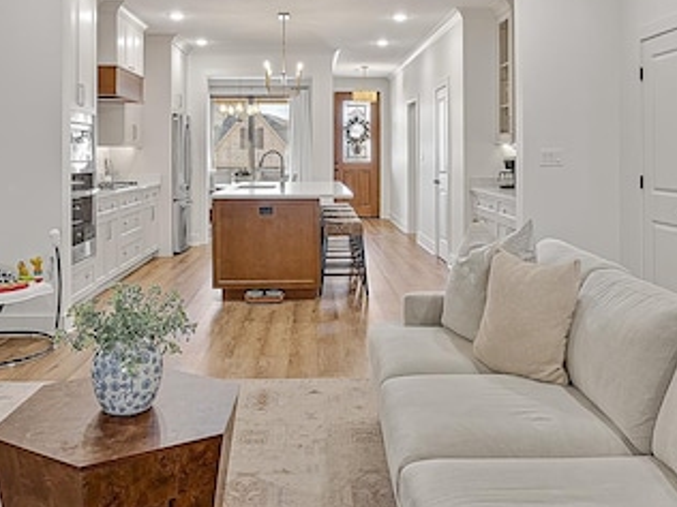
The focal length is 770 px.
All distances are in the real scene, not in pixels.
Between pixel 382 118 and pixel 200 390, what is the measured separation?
11401 millimetres

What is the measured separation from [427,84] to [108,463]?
8.33 meters

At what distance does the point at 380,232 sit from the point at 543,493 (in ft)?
32.3

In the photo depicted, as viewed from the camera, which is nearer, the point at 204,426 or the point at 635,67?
the point at 204,426

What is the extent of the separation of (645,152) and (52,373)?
390cm

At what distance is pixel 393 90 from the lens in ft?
42.2

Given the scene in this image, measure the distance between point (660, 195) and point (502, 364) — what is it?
274 cm

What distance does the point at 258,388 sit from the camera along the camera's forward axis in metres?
4.00

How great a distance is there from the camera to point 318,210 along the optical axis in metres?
6.26

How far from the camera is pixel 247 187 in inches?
284

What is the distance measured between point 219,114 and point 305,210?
493 centimetres

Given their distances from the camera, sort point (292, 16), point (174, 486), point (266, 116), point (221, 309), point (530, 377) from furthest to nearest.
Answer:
point (266, 116) > point (292, 16) > point (221, 309) > point (530, 377) > point (174, 486)

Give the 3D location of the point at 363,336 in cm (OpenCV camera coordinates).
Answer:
(16, 54, 517)

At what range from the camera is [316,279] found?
6351mm

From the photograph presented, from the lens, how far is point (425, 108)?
986cm

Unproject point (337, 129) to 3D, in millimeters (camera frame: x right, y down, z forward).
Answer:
(-29, -2241, 13635)

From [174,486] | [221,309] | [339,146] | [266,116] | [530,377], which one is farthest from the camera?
[339,146]

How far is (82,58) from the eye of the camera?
5561 mm

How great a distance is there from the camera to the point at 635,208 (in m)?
5.21

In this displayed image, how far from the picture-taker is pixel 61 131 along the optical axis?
16.4ft

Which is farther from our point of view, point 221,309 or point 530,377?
point 221,309

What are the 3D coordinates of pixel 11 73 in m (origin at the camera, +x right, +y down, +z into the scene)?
(-2.16, -1.19, 4.88)

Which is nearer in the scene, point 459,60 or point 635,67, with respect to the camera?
point 635,67
